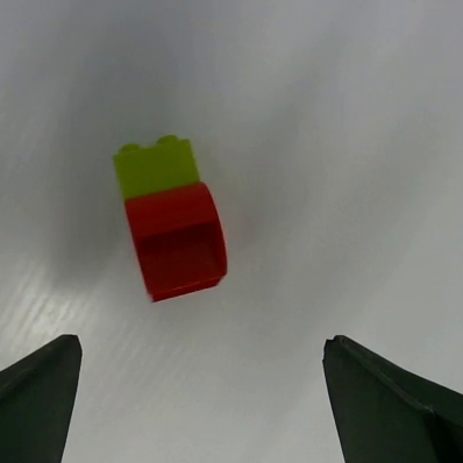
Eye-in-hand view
> Would a small pan to the right move the yellow-green brick near <159, 168> closer to the edge of the picture?
yes
> If a grasp were aimed at the exact centre of this view, on which side of the yellow-green brick near <159, 168> would the gripper close, left or right?
right
